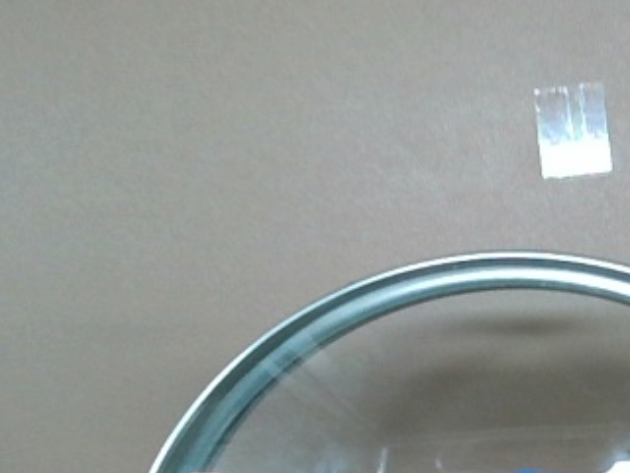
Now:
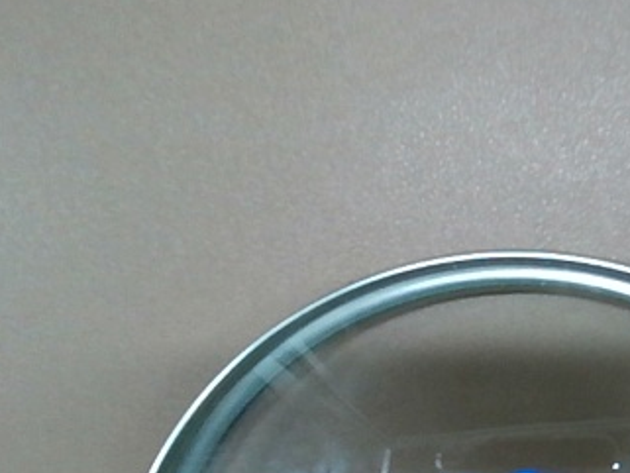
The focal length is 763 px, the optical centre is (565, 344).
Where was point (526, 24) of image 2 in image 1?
[486, 222]
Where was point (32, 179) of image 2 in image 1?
[176, 300]
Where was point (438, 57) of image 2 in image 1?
[431, 239]
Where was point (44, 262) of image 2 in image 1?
[181, 350]
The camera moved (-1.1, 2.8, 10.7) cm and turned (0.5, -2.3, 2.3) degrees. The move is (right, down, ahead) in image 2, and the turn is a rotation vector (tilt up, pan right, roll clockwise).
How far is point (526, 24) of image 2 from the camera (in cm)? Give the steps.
In image 1: (486, 222)
Lens distortion: small
Corrected for the turn = (486, 222) rotated by (-0.5, 2.3, -2.3) degrees = (512, 232)
Parallax in y = 232 − 24 = 208 px
Pixels from centre = 232 − 344 = -112 px
Depth = (focal length × move down − pixels from centre × move ahead) ÷ parallax = (763 × 2.8 − (-112) × 10.7) ÷ 208 = (2136.4 − (-1198.4)) ÷ 208 = 3334.8 ÷ 208 = 16.0 cm
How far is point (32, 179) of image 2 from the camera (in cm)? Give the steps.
In image 1: (176, 300)
Lens distortion: too large to triangulate
Depth ≈ 16.3 cm
